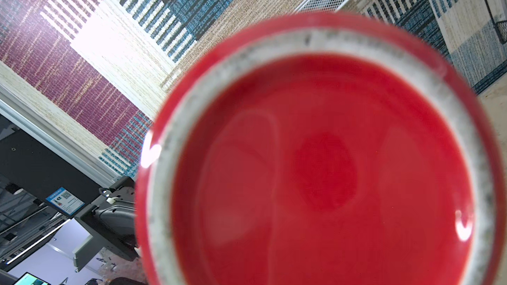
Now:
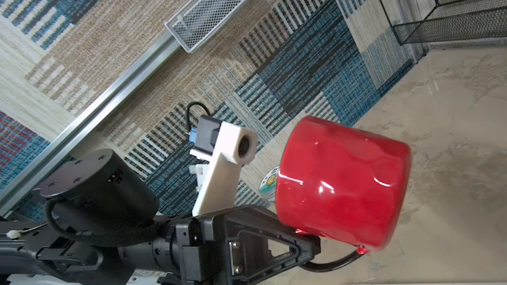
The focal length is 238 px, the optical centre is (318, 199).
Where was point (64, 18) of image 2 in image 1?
[190, 36]
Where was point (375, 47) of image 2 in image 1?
[468, 46]
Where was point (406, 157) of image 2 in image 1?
moved
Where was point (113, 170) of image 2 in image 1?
moved
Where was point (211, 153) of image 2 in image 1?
moved
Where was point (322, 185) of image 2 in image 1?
moved
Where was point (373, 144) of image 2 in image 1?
moved
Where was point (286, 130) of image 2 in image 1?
hidden
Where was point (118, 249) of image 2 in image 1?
moved
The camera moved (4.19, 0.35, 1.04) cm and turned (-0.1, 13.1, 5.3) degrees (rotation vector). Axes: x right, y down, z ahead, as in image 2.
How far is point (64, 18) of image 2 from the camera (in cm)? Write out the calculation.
Same point in image 1: (190, 36)
Lens distortion: small, but non-square pixels can throw off triangulation
Depth by eye ~ 43.1 cm
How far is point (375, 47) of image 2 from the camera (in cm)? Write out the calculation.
Same point in image 1: (468, 46)
Lens distortion: small, but non-square pixels can throw off triangulation
Depth by eye ~ 65.4 cm
